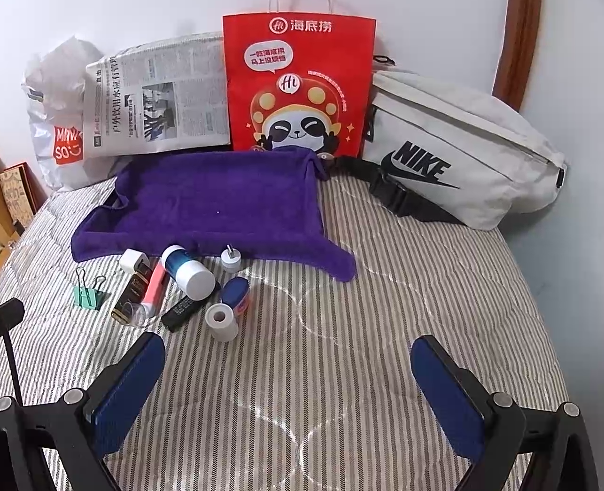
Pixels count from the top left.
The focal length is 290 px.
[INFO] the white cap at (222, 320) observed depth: 0.276 m
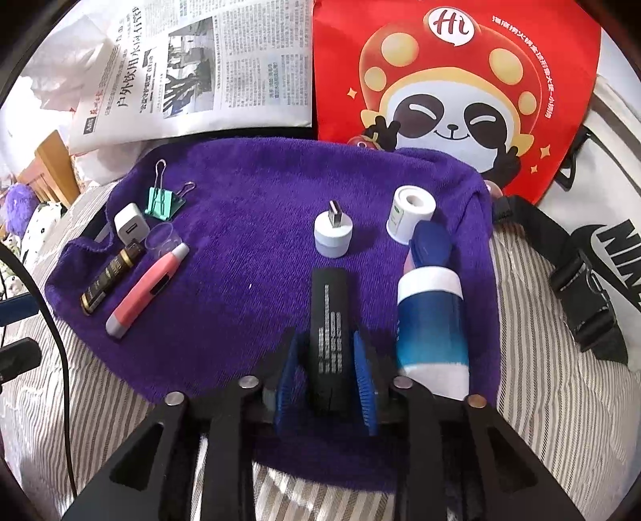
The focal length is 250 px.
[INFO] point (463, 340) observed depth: 0.095 m
